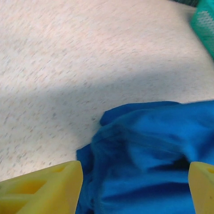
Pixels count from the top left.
Input: Do we move right or left to line up with the t-shirt at [177, 147]?
Output: Right
Input: If we only count the gripper's forward direction, how far is the t-shirt at [177, 147] from the fingertips? [cm]
Output: 4.5 centimetres
